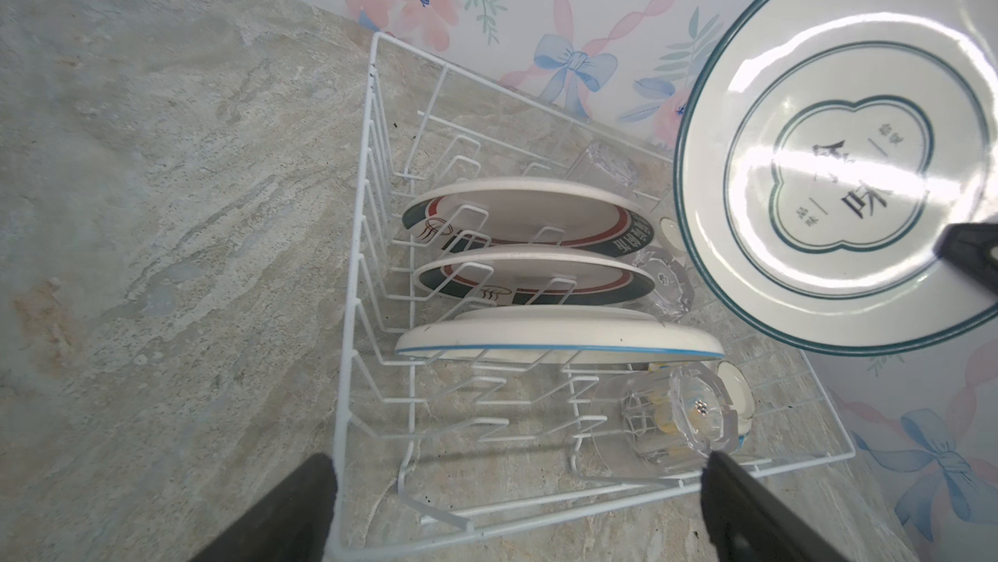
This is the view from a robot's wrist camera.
[request] How much should the claw move across and up or down to aim at the white teal-rimmed plate seen at (852, 144), in mm?
[reply] right by 182 / up by 48
[request] How much more forward travel do the fingers need to be level with the white teal-rimmed plate seen at (852, 144), in mm?
[reply] 142
